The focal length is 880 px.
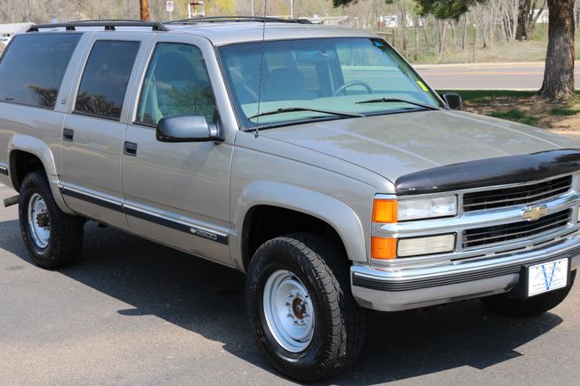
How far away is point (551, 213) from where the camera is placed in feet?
15.3

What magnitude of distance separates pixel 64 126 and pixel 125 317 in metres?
1.57

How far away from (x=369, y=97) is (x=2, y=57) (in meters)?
3.66

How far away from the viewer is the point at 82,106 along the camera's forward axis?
6439 mm

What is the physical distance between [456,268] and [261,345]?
1.25 metres

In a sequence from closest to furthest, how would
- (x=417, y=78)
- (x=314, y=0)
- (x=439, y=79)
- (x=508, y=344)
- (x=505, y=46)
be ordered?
(x=508, y=344)
(x=417, y=78)
(x=439, y=79)
(x=505, y=46)
(x=314, y=0)

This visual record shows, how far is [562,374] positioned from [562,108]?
456 inches

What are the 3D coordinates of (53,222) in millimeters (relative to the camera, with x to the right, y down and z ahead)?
(-1862, 235, 6946)

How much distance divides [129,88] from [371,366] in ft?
8.16

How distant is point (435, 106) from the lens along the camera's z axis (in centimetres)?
592

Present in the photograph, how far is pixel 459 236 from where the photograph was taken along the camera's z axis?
4.32m

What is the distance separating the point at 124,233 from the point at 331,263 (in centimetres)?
425

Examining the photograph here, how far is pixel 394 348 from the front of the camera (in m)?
5.20

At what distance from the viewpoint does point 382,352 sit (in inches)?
202

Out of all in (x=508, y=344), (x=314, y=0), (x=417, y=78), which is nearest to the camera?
(x=508, y=344)

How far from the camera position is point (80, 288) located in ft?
21.8

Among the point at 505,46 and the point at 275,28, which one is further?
the point at 505,46

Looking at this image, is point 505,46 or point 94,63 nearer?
point 94,63

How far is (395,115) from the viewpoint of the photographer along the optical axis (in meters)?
5.51

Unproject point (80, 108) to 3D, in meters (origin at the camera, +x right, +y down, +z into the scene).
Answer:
(-1.54, -0.62, 6.45)

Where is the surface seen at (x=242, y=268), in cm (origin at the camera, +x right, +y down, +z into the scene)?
(-28, 44, 519)

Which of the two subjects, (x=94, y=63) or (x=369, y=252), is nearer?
(x=369, y=252)

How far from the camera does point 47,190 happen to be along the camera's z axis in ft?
22.7
